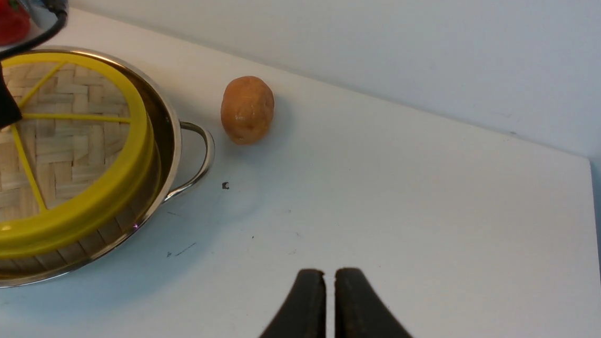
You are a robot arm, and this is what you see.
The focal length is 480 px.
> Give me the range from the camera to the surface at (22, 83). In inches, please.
Its depth is about 18.7 inches.
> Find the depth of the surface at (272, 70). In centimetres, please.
It's about 66.4 centimetres away.
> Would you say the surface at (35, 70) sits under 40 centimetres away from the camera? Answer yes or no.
no
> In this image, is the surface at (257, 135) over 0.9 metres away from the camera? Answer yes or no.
no
